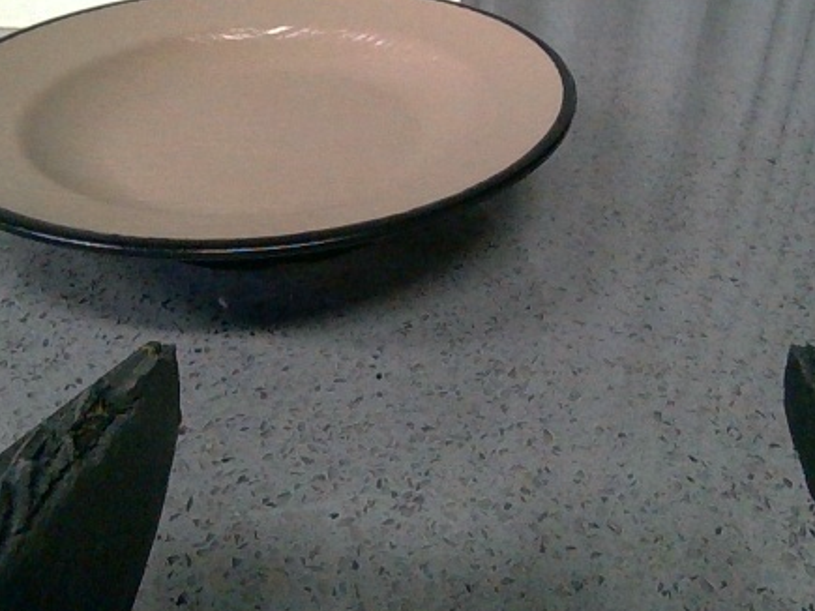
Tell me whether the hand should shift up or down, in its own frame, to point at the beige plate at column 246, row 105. Down
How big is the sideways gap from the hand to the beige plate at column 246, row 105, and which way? Left 7.5 cm
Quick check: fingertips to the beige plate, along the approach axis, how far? Approximately 21.1 cm
